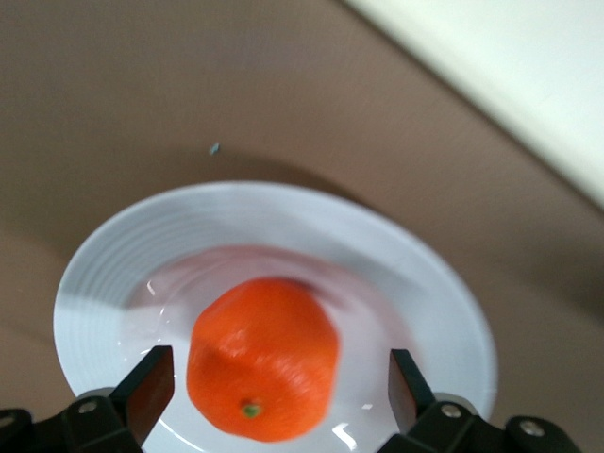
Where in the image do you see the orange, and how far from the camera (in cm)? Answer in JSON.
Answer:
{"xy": [265, 359], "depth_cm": 14.5}

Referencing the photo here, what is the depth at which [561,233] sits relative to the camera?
0.161 meters

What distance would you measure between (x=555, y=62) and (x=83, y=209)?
216 millimetres

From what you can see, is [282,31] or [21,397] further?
[21,397]

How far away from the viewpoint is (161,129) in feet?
0.534

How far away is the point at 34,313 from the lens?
219 millimetres

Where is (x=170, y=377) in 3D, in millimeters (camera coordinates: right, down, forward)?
(-55, 59, 147)

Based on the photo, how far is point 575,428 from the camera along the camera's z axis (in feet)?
0.684

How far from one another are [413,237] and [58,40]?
0.566ft

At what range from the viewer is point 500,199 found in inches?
6.25

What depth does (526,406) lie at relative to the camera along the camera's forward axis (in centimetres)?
20.6

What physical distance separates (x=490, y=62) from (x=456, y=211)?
0.201ft

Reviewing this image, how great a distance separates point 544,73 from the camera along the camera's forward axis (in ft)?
0.437

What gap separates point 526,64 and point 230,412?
17.7 centimetres

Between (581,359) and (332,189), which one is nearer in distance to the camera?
(332,189)

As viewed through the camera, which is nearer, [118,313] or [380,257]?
[380,257]

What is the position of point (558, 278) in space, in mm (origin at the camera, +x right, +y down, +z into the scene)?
(119, 23, 170)

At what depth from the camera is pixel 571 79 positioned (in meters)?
0.133
